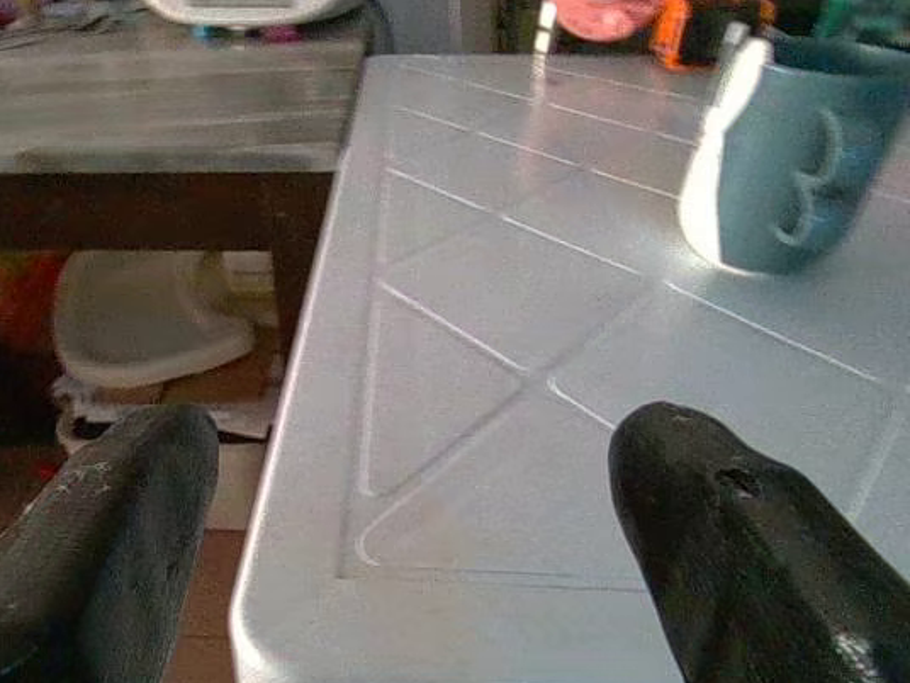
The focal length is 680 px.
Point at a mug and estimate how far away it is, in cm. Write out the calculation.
Position in the image: (805, 111)
Edge pixels: (705, 120), (870, 179)
Size in pixels = √((870 − 705)² + (179 − 120)²) = 175 px
True size ≈ 7.3 cm
Depth = focal length × true size ÷ size in pixels = 680 × 7.3 ÷ 175 = 28.4 cm
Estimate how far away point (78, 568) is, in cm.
6.2
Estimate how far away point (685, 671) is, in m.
0.08
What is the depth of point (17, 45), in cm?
78.1
